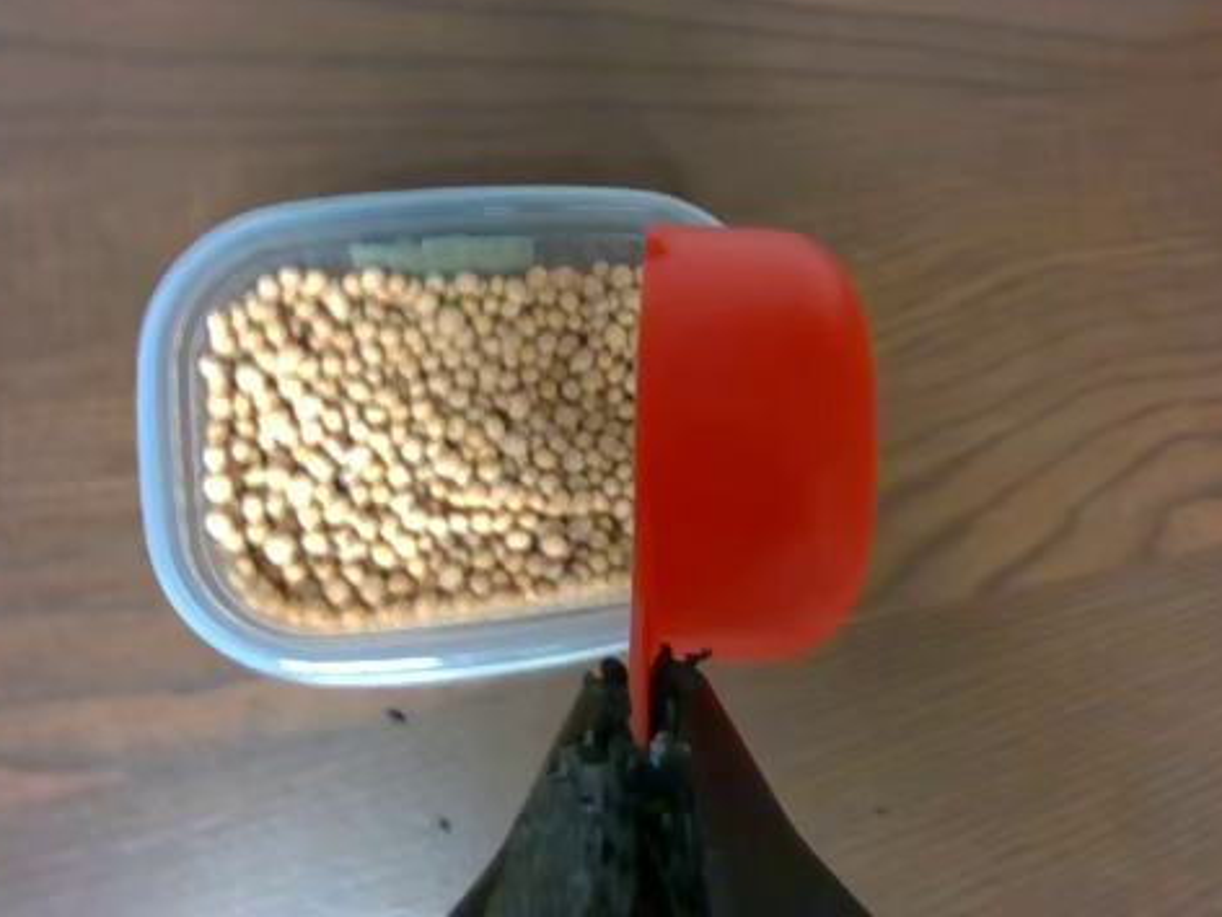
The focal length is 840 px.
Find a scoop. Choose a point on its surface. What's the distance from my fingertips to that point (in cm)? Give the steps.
Where the fingertips would meet: pixel (619, 755), depth ≈ 9.5 cm
Scoop: pixel (759, 382), depth ≈ 9.5 cm
Ahead = object depth - fingertip depth = 9.5 - 9.5 = 0.0 cm
Right of the fingertips ≈ 1.6 cm
Down from the fingertips ≈ -4.2 cm
Total distance = √(ahead² + right² + down²) = √(0.0² + 1.6² + (-4.2)²) = 4.5 cm
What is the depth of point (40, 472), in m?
0.249
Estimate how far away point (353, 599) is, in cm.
20.9
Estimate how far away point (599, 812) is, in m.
0.065
